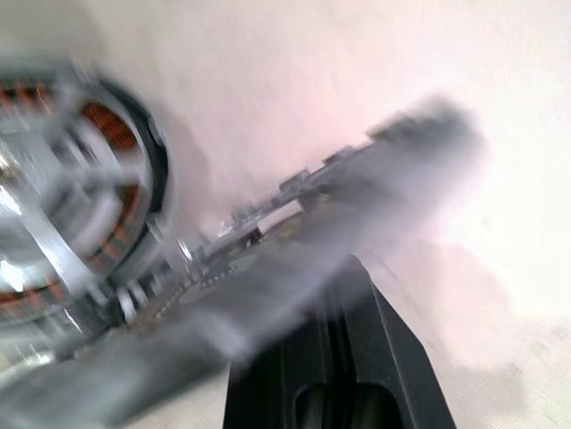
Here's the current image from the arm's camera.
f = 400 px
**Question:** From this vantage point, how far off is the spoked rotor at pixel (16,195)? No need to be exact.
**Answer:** About 12 centimetres.

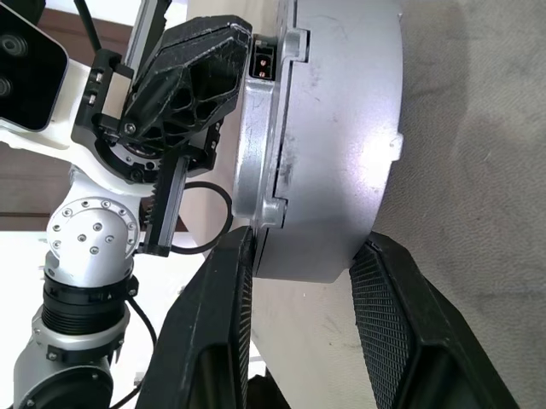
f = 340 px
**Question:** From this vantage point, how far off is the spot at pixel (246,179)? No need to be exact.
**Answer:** About 8 centimetres.

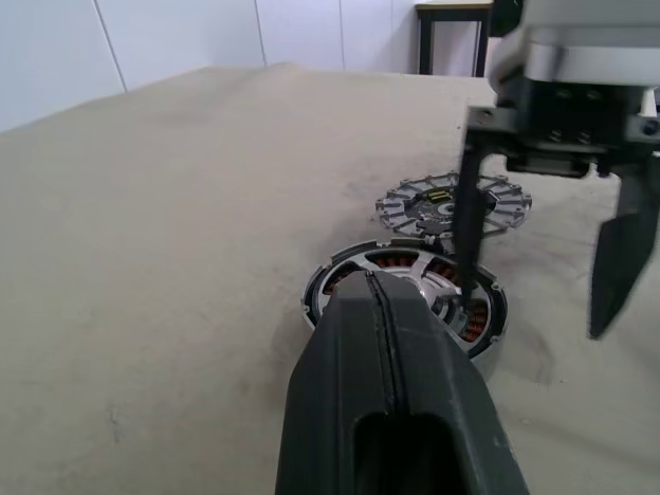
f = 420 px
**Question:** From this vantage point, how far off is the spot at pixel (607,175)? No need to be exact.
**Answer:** About 16 centimetres.

